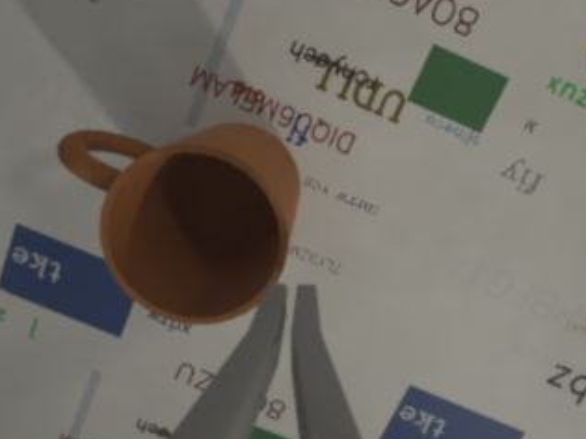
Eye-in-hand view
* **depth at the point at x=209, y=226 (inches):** 9
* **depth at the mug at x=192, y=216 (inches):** 9
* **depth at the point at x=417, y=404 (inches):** 11
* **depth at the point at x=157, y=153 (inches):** 6
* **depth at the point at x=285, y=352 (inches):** 10
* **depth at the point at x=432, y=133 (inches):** 9
